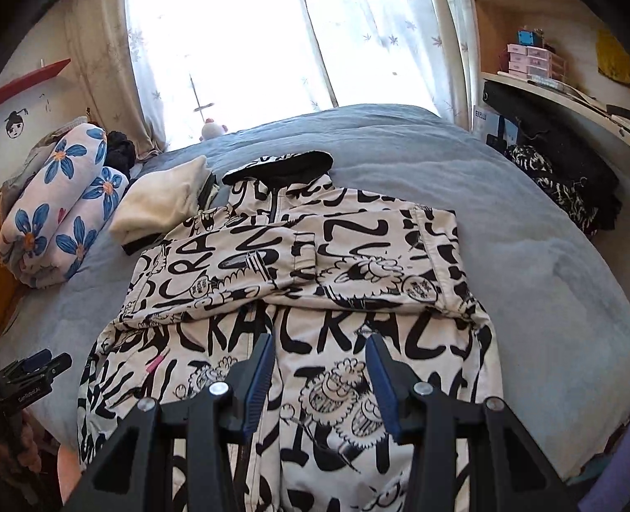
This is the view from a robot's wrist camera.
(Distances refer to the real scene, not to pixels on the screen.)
direct distance the spot at (344, 489)–the spot at (230, 291) - 28.5 centimetres.
the spot at (105, 280) z distance from camera - 49.5 centimetres.
estimated depth of the spot at (230, 291) - 34.3 centimetres.
